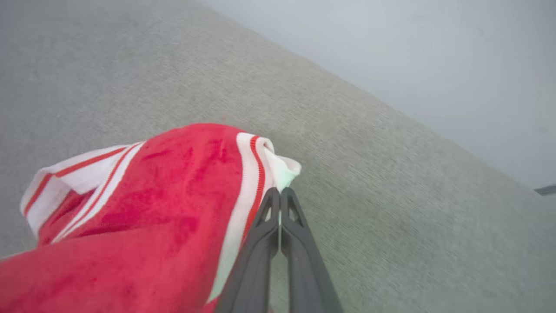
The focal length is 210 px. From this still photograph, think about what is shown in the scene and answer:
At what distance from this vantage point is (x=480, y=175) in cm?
21.4

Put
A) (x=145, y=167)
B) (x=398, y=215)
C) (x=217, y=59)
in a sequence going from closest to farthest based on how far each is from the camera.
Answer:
(x=145, y=167) < (x=398, y=215) < (x=217, y=59)

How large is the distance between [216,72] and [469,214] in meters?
0.294

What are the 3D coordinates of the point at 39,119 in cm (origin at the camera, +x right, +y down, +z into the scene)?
(-24.2, -3.8, 20.5)

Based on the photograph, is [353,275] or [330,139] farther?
[330,139]

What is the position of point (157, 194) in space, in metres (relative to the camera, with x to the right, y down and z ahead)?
(-0.080, 0.025, 0.142)

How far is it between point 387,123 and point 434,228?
0.111m

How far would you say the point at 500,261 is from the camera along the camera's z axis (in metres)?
0.178

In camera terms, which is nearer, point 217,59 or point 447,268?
point 447,268

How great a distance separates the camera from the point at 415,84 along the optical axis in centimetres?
31.7

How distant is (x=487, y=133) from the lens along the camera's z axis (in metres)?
0.312

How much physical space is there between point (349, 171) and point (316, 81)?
113 mm

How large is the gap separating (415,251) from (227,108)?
21.7 centimetres

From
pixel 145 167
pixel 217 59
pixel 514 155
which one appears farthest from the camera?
pixel 514 155

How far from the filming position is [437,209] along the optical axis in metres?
0.193

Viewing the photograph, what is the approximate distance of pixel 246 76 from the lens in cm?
24.1

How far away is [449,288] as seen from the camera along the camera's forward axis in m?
0.167

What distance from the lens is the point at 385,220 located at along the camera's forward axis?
0.185 m

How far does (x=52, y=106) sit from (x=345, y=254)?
1.047 feet

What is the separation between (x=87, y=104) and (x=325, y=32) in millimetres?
328

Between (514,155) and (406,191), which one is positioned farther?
(514,155)

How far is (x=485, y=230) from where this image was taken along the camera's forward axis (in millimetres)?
189

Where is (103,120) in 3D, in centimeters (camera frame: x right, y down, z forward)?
(-17.2, -3.6, 20.7)
